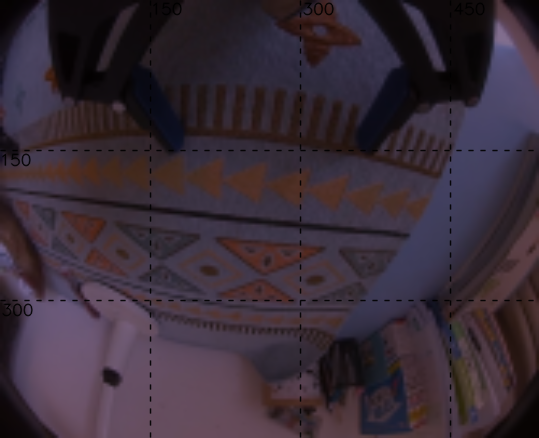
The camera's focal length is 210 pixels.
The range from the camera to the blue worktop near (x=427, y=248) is 16.7 centimeters.
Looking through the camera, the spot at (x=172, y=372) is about 26.9 centimeters away.
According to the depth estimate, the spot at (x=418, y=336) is 22.0 centimeters from the camera.
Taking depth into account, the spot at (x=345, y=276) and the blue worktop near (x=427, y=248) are 9.3 centimeters apart.
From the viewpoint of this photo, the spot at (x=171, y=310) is 23.8 centimeters away.
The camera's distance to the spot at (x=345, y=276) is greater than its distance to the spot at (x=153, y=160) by 6.9 centimeters.
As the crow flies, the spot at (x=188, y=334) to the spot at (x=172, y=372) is 10.3 centimeters.
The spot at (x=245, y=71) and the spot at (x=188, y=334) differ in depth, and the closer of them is the spot at (x=245, y=71).
